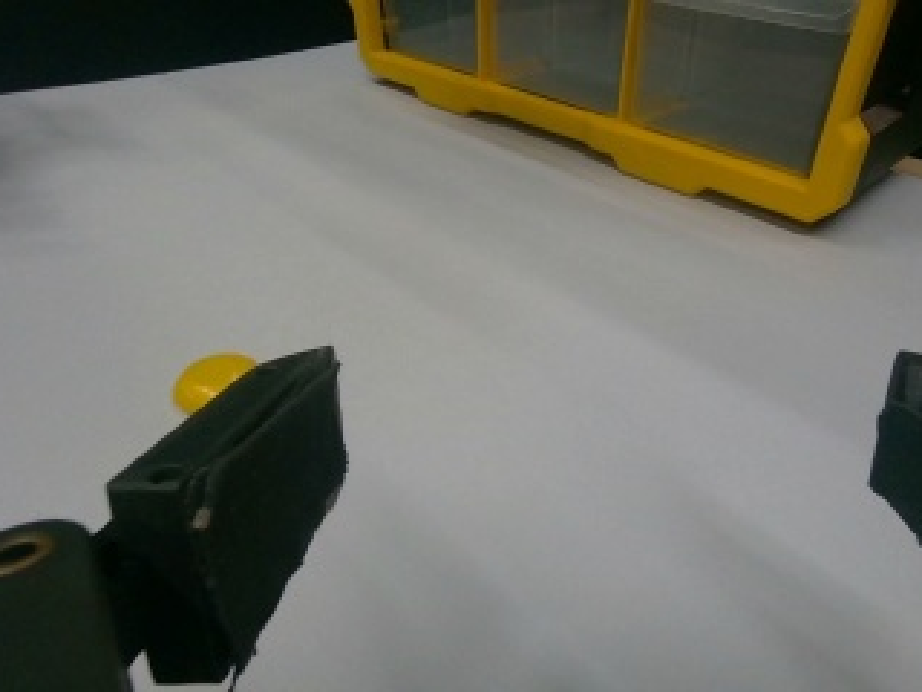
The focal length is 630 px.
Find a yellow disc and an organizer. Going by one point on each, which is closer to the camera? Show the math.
Yellow disc: pixel (214, 370), depth ≈ 21.2 cm
Organizer: pixel (730, 93), depth ≈ 31.6 cm
Depths: 21.2 < 31.6
Answer: yellow disc
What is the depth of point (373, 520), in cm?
17.3
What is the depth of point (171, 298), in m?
0.255
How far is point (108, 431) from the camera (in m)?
0.196
